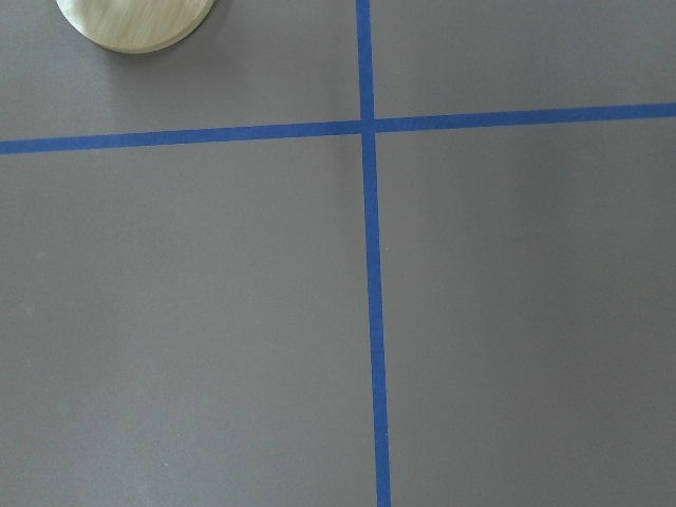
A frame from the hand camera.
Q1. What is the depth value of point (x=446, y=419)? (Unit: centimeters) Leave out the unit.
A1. 35.5

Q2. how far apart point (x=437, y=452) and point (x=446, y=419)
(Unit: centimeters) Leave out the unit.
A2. 2.5

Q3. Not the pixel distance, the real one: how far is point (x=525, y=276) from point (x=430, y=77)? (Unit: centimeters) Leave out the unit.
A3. 15.8

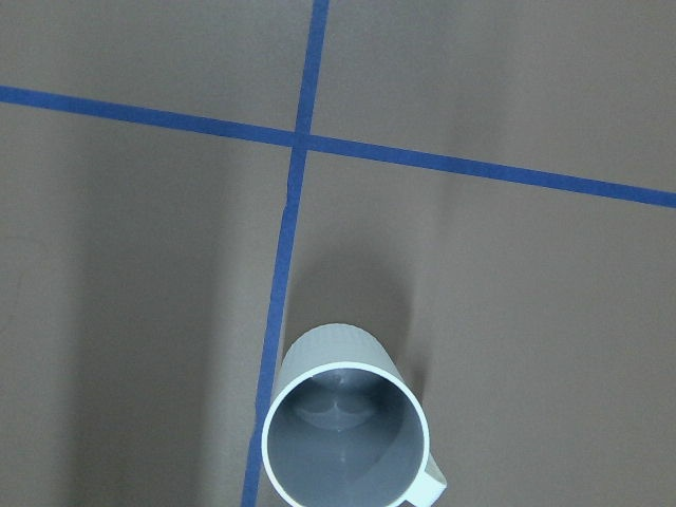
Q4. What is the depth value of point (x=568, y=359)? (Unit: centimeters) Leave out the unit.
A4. 34.4

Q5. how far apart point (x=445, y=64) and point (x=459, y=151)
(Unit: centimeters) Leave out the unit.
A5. 5.7

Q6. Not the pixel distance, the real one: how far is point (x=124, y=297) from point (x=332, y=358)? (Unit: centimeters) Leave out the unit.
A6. 15.8

